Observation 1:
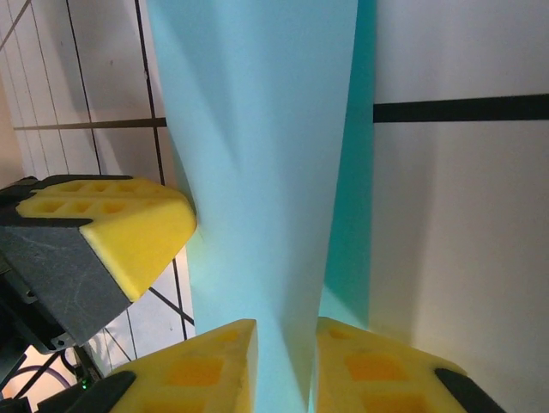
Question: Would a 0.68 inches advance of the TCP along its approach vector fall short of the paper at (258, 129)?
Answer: yes

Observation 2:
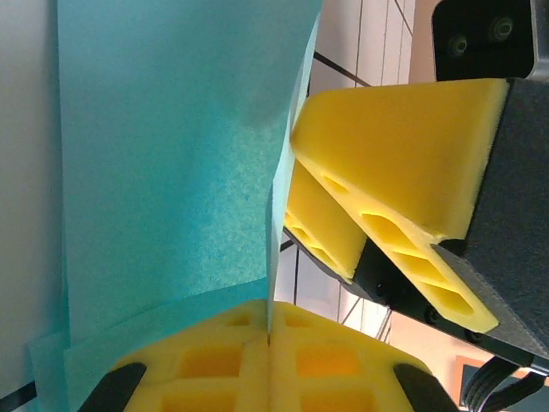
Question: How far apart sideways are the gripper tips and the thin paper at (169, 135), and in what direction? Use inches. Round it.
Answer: Measured left/right from the fingertips, the thin paper at (169, 135) sits 1 inch left.

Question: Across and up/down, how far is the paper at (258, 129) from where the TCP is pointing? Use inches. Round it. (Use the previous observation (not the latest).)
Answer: In the wrist camera view, aligning the jaws with the paper at (258, 129) takes a move of 0 inches left and 2 inches up.

